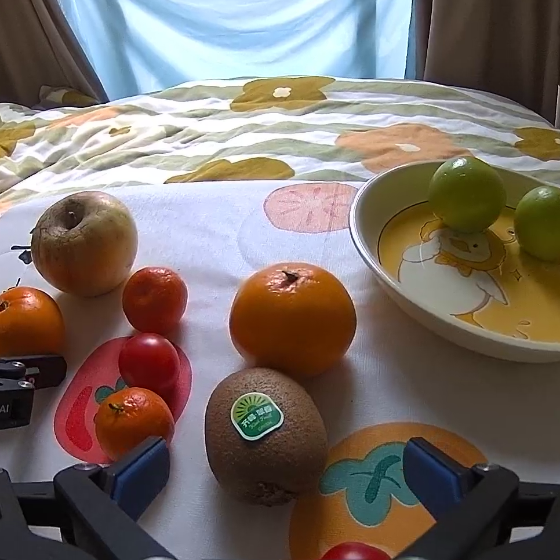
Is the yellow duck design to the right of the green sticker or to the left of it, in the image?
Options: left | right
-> right
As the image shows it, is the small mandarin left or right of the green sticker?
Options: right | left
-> left
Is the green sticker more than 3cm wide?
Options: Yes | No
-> No
